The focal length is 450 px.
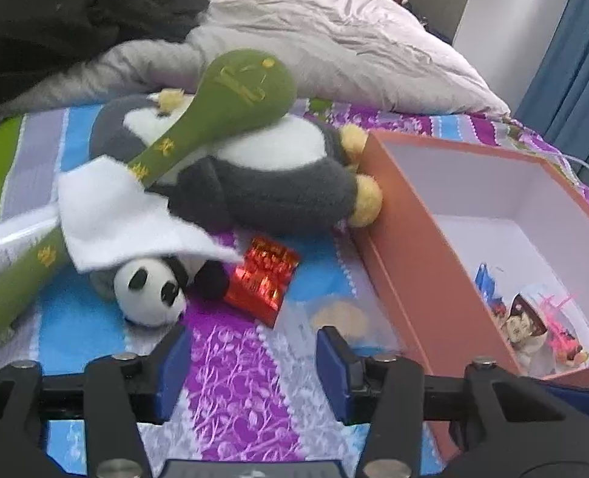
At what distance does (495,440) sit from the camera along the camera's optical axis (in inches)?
2.60

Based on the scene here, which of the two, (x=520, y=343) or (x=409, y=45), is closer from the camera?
(x=520, y=343)

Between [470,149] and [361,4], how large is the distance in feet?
2.90

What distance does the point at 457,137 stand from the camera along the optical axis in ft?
2.78

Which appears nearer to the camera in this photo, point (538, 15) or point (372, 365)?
point (372, 365)

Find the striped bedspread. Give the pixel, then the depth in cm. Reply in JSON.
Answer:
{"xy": [244, 396], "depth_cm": 34.5}

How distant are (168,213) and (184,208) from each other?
32mm

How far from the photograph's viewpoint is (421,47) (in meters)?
1.15

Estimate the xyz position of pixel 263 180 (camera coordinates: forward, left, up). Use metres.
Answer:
(0.442, 0.030, 0.057)

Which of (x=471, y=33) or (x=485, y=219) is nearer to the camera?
(x=485, y=219)

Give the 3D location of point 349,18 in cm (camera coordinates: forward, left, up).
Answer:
(110.6, -15.6, 58.6)

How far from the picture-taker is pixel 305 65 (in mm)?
708

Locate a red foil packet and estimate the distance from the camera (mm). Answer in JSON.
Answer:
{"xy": [265, 275], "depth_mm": 451}

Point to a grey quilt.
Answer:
[329, 26]

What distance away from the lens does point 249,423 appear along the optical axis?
0.33 meters

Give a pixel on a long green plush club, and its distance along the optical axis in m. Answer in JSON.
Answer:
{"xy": [171, 154], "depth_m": 0.410}

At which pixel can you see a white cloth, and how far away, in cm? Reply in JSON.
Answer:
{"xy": [128, 226], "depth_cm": 37.9}

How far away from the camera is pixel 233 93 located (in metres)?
0.44

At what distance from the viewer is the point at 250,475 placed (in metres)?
0.06

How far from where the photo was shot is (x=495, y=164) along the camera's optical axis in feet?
1.92

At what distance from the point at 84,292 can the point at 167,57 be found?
1.264 feet

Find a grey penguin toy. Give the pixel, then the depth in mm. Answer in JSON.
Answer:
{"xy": [280, 178], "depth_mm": 441}

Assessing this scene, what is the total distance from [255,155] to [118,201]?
14.8cm
